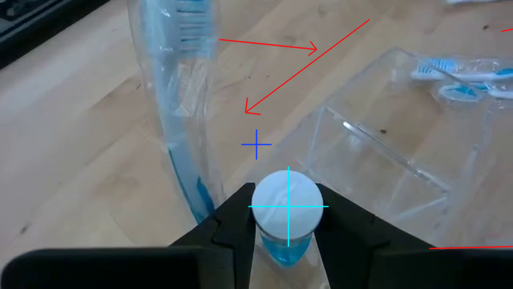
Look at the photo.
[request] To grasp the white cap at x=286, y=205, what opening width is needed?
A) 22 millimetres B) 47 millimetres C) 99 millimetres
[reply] A
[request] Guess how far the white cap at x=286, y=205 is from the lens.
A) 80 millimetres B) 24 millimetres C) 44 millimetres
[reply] A
